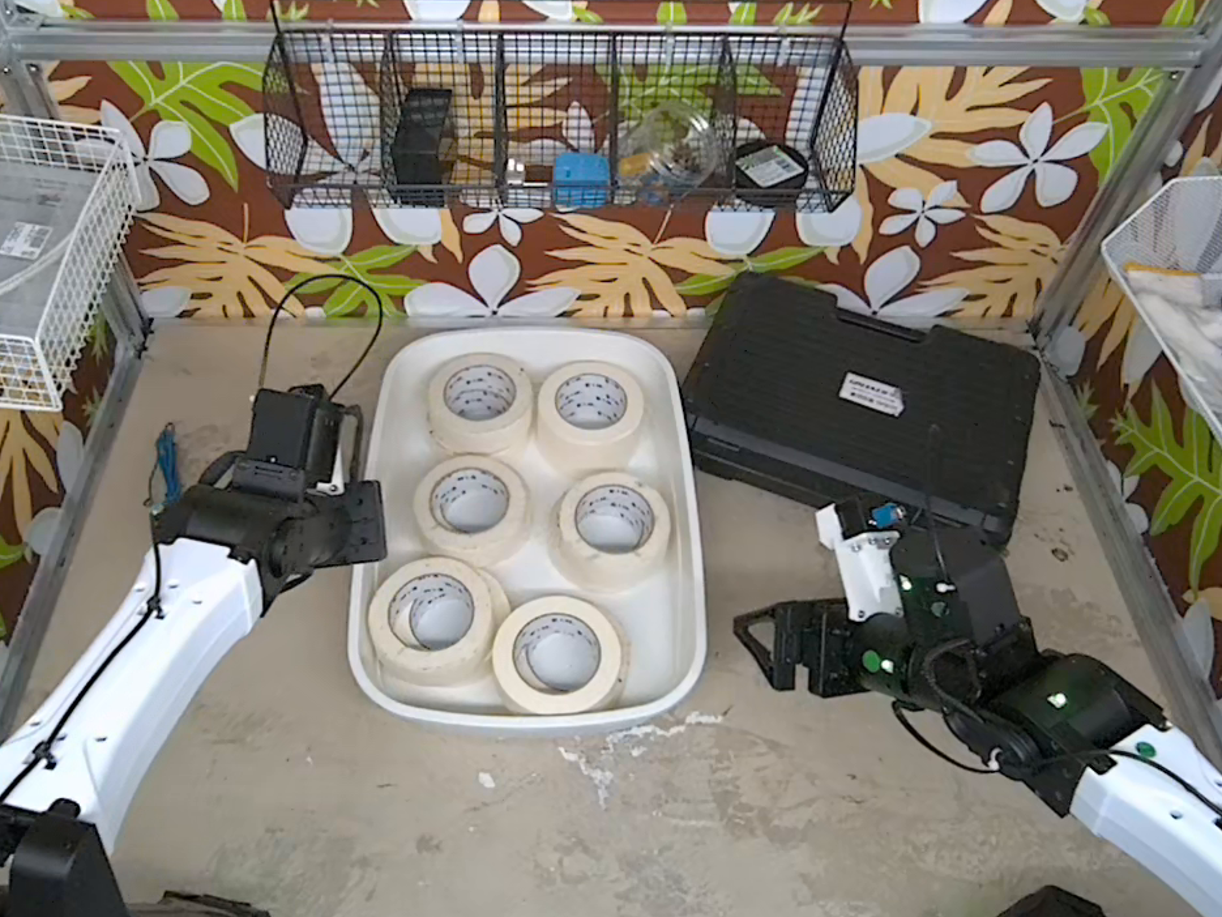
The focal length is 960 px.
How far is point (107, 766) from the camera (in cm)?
44.4
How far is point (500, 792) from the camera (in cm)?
86.2
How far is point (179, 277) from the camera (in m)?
1.233
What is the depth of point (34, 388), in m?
0.729
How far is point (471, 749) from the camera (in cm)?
88.9
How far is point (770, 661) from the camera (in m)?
0.713
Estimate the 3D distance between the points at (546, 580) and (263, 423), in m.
0.431
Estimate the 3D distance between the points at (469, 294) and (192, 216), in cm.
34.9
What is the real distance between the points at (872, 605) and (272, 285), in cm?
85.3
